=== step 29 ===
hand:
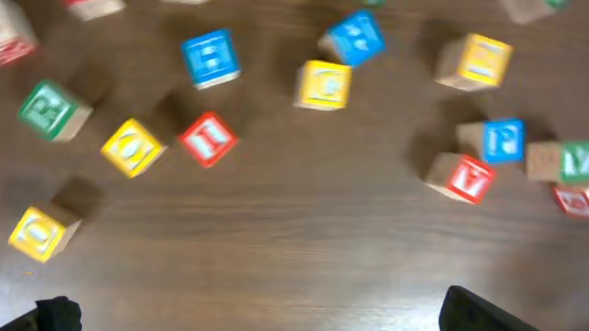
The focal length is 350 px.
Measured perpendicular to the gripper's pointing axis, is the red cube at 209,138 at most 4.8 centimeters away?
Yep
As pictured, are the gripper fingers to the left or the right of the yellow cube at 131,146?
Right
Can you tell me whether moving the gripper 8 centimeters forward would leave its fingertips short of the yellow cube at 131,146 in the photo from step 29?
Yep
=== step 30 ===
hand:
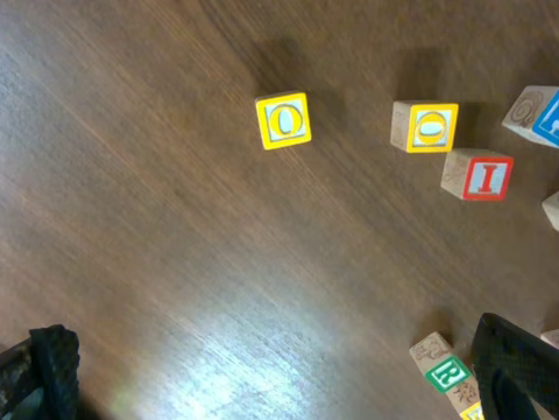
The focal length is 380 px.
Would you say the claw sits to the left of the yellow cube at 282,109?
Yep
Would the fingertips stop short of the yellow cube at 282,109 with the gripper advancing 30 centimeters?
Nope
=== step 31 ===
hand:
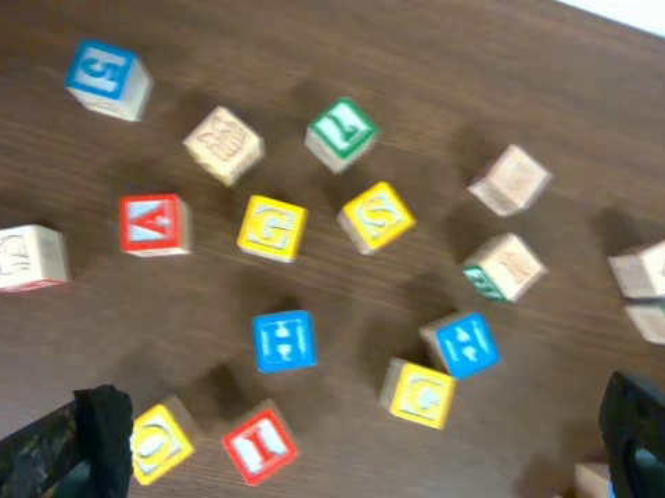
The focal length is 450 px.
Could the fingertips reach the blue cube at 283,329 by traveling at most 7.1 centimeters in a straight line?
Nope
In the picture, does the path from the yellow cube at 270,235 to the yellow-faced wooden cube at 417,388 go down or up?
Down
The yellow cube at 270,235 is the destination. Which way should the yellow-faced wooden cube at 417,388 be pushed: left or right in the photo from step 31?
Left
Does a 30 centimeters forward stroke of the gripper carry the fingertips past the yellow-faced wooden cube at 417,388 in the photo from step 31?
Yep
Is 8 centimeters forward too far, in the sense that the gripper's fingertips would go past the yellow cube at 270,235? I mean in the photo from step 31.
Nope
